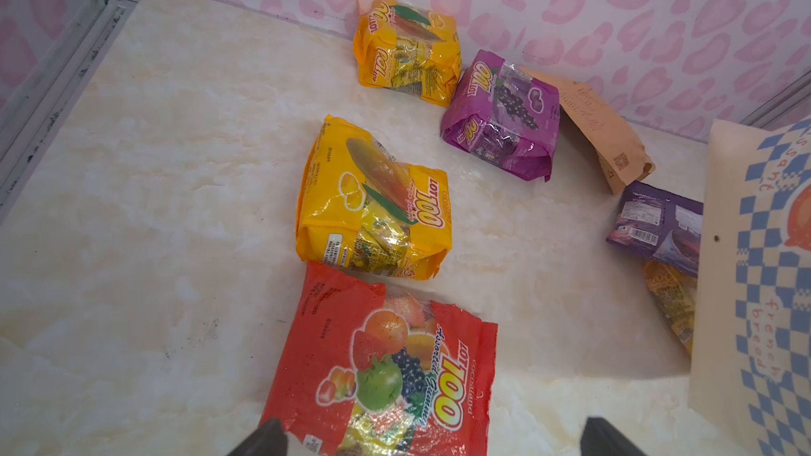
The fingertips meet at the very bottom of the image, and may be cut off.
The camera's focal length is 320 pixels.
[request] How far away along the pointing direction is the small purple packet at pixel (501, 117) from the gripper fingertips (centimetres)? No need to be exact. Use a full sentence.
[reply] In the gripper's forward direction, the gap from the tips to the small purple packet at pixel (501, 117) measures 40 centimetres.
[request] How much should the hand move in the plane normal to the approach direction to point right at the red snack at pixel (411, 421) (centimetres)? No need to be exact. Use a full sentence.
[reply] To center the red snack at pixel (411, 421) on the tool axis, the gripper moves 1 centimetre left and 13 centimetres down.
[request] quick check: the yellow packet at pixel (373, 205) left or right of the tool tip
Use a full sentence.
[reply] To reach the yellow packet at pixel (373, 205), the hand has to go left.
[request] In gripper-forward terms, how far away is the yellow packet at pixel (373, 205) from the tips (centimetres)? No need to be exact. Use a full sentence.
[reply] For the fingertips to be even with the yellow packet at pixel (373, 205), the arm must advance 22 centimetres.
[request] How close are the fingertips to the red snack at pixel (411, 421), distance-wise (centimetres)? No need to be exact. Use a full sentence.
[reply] The straight-line distance between the gripper tips and the red snack at pixel (411, 421) is 16 centimetres.
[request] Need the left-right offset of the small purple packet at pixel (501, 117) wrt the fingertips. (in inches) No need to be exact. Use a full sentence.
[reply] The left/right displacement of the small purple packet at pixel (501, 117) relative to the tool tip is 4 inches right.
